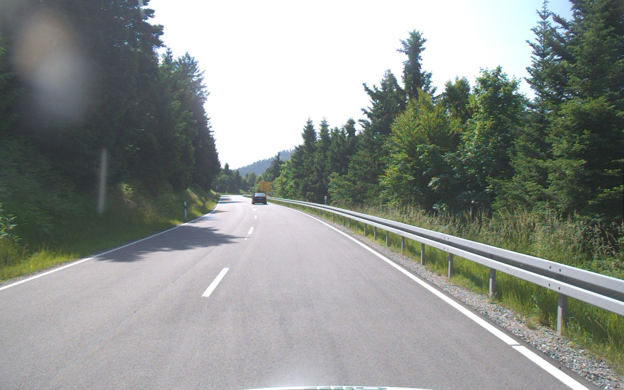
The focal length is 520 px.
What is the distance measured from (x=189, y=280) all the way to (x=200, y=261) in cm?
285

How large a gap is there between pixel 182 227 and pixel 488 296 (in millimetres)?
18559

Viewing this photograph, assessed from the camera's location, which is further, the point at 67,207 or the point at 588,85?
the point at 67,207

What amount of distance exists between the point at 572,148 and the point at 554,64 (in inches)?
197

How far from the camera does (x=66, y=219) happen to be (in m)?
18.7

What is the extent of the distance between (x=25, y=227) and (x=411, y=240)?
1130 centimetres

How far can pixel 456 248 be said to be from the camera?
9397 mm

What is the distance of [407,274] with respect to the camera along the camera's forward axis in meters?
9.97

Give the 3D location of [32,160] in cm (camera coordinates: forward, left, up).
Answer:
(2071, 1122, 117)

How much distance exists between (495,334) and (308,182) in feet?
233

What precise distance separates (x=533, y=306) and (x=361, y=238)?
1161 centimetres

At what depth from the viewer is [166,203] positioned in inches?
1561

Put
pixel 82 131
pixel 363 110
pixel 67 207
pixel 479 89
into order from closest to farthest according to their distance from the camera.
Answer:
1. pixel 67 207
2. pixel 82 131
3. pixel 479 89
4. pixel 363 110

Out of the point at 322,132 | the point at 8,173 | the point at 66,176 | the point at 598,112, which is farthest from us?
the point at 322,132

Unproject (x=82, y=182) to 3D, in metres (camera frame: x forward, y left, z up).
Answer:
(22.84, 10.20, 0.38)

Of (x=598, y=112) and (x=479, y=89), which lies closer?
(x=598, y=112)

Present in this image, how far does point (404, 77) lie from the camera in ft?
130

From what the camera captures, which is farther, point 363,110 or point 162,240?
point 363,110

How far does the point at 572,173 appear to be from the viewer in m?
15.0

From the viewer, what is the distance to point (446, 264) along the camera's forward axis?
10417mm

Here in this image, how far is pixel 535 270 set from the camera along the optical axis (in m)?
6.58

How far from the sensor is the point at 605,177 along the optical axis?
15237 millimetres

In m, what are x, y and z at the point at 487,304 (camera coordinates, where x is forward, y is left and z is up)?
(7.50, -2.43, -1.53)
